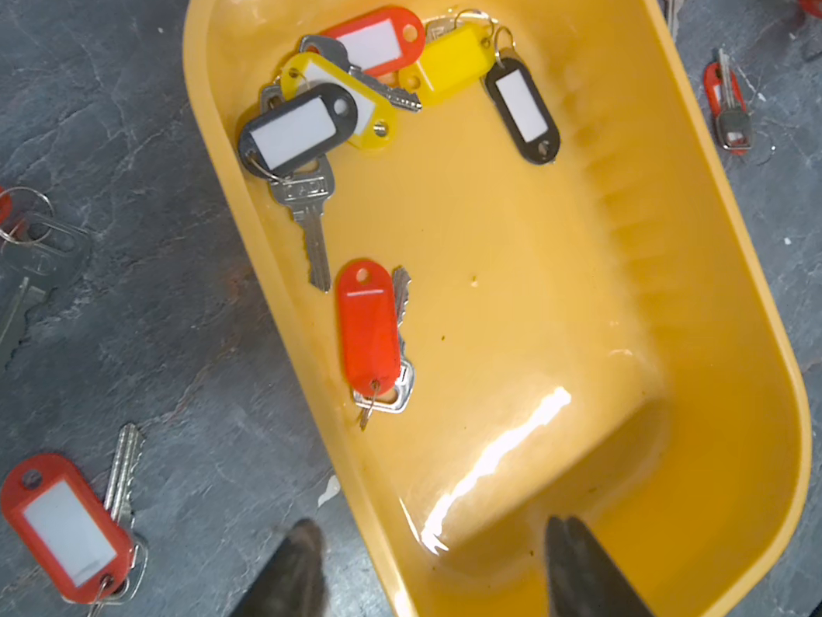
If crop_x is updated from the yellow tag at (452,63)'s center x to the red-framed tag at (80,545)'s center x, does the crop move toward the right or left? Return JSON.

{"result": "left"}

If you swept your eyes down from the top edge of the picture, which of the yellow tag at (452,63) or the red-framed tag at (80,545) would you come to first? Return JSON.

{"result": "the yellow tag"}

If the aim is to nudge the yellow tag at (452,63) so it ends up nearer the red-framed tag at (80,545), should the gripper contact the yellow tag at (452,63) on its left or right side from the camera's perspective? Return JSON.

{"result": "right"}

